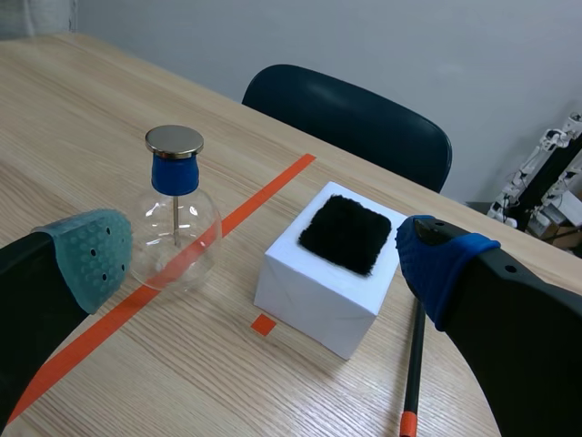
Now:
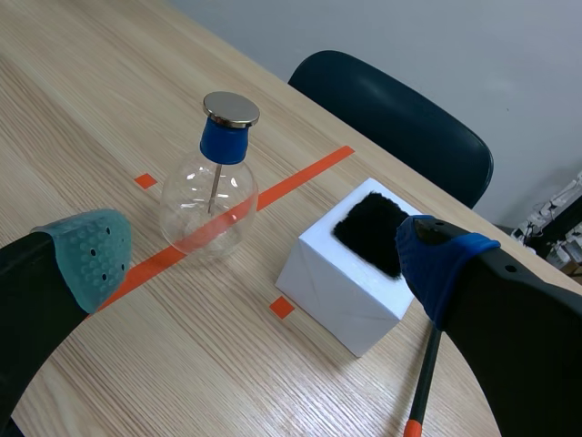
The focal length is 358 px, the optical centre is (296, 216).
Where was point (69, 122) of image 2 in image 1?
[23, 180]
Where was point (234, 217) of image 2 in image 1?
[202, 244]
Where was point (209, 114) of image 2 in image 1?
[153, 150]
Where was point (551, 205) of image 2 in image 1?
[521, 173]
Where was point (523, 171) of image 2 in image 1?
[489, 146]
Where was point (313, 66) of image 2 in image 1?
[263, 83]
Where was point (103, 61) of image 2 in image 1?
[51, 113]
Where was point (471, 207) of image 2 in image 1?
[438, 191]
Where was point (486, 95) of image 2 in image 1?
[438, 80]
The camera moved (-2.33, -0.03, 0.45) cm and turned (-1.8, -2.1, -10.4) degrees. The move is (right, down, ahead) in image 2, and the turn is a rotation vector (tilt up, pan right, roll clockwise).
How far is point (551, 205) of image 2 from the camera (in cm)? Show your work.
Same point in image 1: (521, 173)
Lens distortion: small
Without the rotation = (521, 173) rotated by (1.8, 2.1, 10.4) degrees = (546, 204)
Disparity in x = 546 - 551 = -5 px, too small to triangulate
Depth by eye ≈ 151.7 cm
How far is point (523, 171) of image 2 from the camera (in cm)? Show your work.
Same point in image 1: (489, 146)
Lens distortion: small
Without the rotation = (489, 146) rotated by (1.8, 2.1, 10.4) degrees = (518, 171)
Disparity in x = 518 - 523 = -5 px, too small to triangulate
Depth by eye ≈ 152.3 cm
